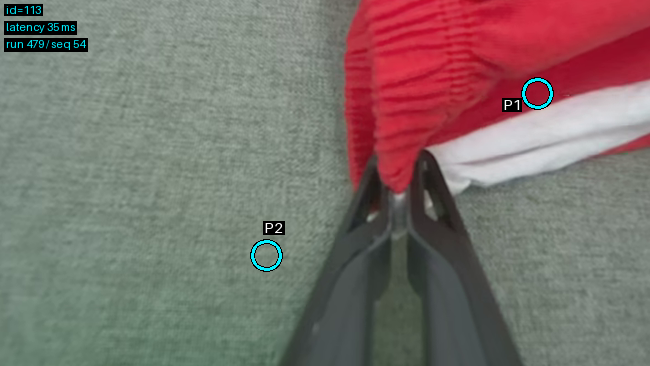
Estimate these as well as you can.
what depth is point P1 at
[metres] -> ~0.104 meters
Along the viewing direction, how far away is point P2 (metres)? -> ~0.093 meters
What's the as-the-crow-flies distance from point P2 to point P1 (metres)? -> ~0.074 meters
